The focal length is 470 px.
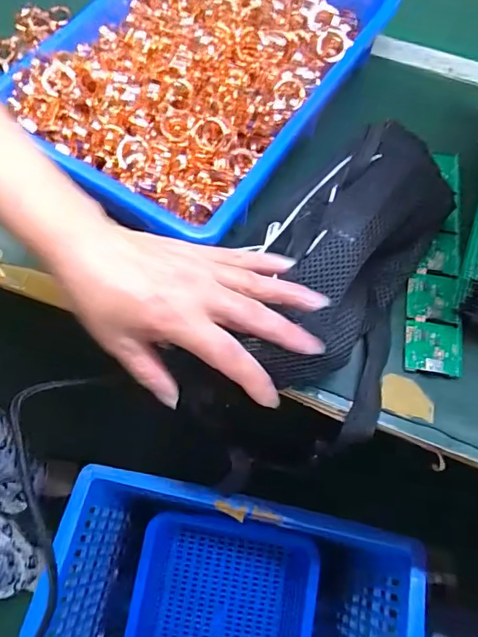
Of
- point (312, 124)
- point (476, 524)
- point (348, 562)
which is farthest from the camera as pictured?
point (348, 562)

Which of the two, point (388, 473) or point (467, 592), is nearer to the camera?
point (388, 473)

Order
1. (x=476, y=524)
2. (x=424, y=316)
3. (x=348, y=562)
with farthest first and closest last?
(x=348, y=562), (x=476, y=524), (x=424, y=316)

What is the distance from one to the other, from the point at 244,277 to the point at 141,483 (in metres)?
0.449

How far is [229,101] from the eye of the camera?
1.327 ft

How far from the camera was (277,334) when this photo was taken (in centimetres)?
28.9

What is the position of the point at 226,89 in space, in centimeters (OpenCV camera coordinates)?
(-1.1, -19.7, 40.7)

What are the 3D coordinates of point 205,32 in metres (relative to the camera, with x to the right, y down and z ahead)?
(-0.030, -0.252, 0.416)

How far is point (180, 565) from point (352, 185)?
74.0cm

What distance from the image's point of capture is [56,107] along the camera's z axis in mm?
408

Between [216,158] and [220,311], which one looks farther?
[216,158]

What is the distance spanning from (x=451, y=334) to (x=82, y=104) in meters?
0.371

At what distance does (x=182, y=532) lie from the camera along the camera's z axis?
84.9 cm

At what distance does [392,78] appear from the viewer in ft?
1.815

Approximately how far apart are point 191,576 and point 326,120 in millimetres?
768

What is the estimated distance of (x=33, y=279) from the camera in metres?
0.408

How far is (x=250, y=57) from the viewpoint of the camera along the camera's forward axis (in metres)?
0.426

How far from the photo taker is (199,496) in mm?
633

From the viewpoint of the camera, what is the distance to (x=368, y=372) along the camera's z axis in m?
0.382

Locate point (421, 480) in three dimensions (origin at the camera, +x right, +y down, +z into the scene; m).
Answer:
(0.246, 0.219, 0.640)

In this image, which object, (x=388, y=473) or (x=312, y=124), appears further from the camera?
(x=388, y=473)

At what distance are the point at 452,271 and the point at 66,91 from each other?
371 mm
